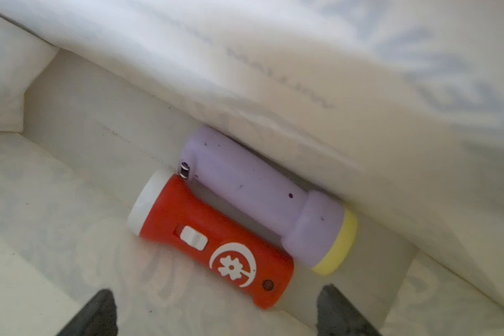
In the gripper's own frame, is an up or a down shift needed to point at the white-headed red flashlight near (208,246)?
down
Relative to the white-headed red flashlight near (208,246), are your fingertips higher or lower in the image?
lower
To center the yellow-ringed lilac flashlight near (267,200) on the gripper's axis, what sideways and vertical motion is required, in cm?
3.2 centimeters to the right, then 2.2 centimeters down
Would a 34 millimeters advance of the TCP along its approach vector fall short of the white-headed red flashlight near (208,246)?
yes
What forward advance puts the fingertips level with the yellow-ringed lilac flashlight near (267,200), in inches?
3.3 inches
